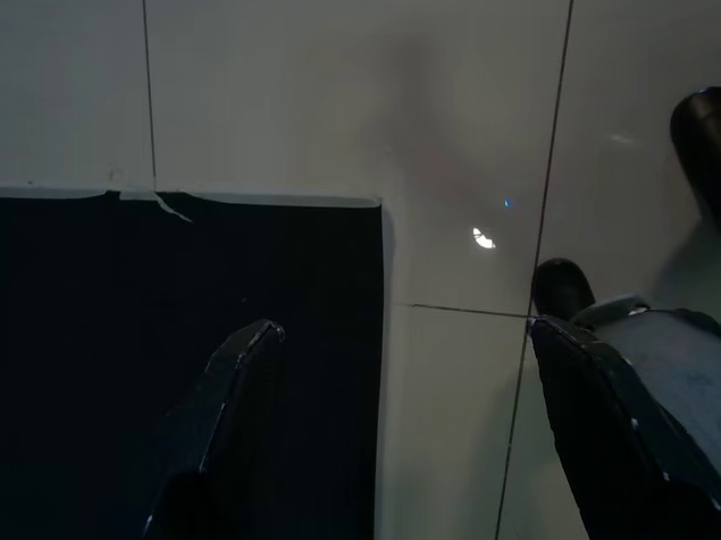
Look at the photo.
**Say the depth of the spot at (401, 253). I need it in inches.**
24.1 inches

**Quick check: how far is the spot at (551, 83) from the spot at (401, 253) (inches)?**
11.0 inches

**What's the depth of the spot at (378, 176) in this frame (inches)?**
23.7 inches

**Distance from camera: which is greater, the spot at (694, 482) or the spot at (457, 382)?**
the spot at (457, 382)

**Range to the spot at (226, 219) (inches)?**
25.0 inches

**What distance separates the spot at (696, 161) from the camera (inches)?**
21.4 inches

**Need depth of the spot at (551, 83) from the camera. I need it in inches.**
22.2 inches

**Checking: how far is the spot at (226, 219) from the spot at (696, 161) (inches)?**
23.3 inches

